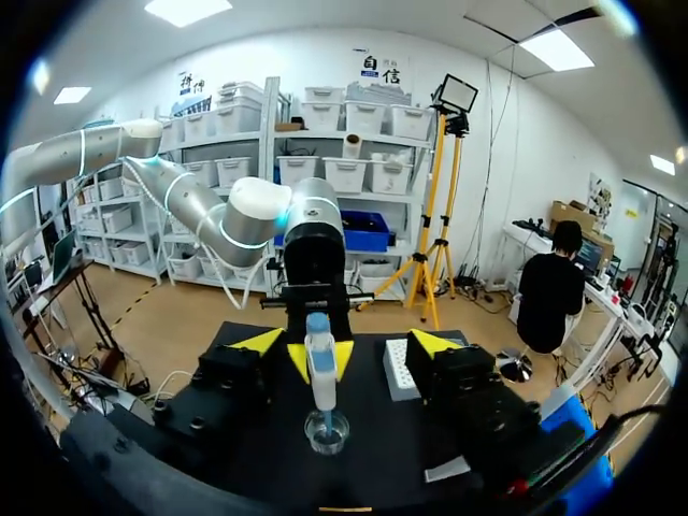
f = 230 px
### Work out how far the point at <497, 313> is from the camera's viewpoint. Use centimetres.
It's about 184 centimeters away.

### How far into the scene is the point at <278, 172>, counting from the camera (centimetres)?
Roughly 157 centimeters from the viewpoint.

### What's the z-distance of the point at <326, 105> from the camera (centimetres)?
136 centimeters, roughly.

